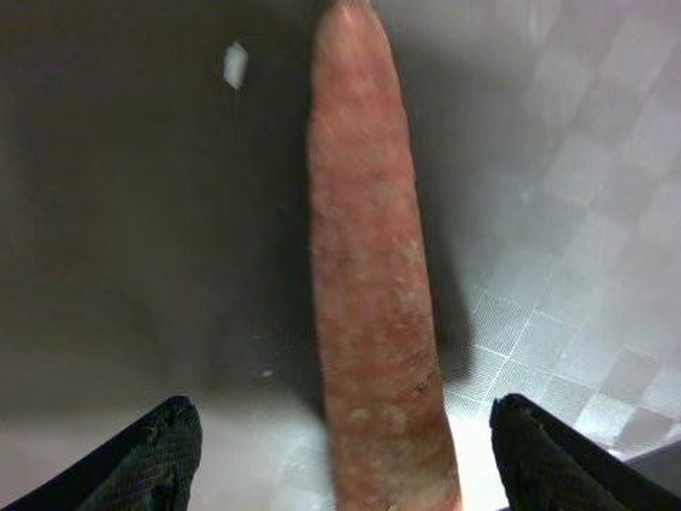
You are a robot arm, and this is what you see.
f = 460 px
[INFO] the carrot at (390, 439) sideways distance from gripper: Right: 1.0 cm.
